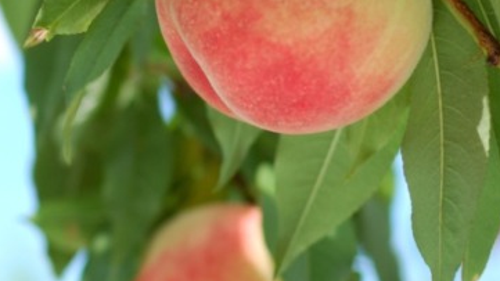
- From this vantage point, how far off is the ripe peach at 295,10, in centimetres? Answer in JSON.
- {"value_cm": 54.8}
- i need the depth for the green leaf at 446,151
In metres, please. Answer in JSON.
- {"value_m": 0.566}
